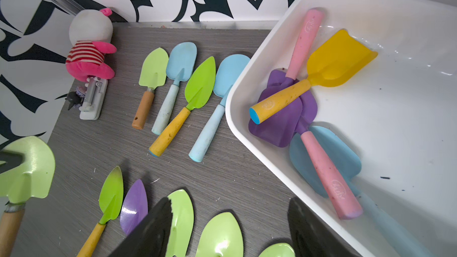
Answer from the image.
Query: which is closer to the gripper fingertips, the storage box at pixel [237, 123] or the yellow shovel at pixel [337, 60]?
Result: the storage box
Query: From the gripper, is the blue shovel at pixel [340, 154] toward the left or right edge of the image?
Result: right
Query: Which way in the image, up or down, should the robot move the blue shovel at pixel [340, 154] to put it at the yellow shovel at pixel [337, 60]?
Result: up
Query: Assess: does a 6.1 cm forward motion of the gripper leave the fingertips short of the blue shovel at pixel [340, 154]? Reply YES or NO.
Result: YES
